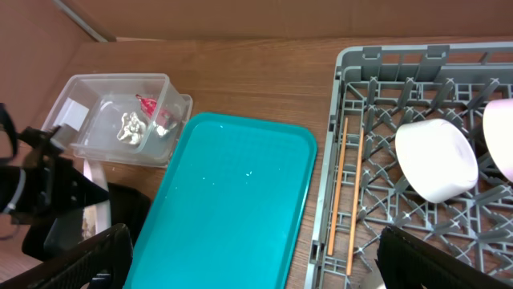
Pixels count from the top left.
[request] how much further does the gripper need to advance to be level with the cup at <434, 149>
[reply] About 225 millimetres along the axis.
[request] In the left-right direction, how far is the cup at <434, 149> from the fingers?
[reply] Just about 227 millimetres right.
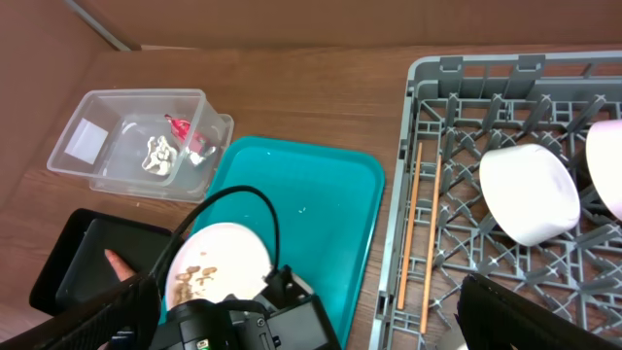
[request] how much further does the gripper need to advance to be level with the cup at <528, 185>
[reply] About 222 millimetres along the axis.
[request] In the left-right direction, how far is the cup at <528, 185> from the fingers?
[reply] Just about 228 millimetres right.
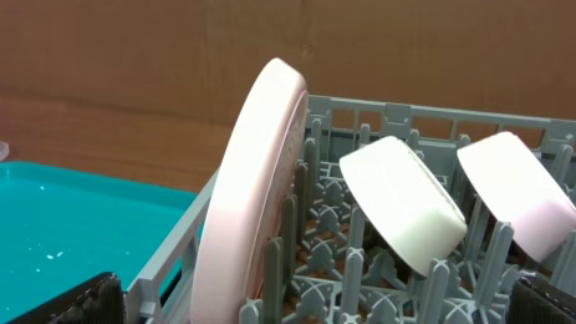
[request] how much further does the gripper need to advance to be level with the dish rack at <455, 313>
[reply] About 140 millimetres along the axis.
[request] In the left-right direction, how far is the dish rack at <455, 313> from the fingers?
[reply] Just about 100 millimetres right.
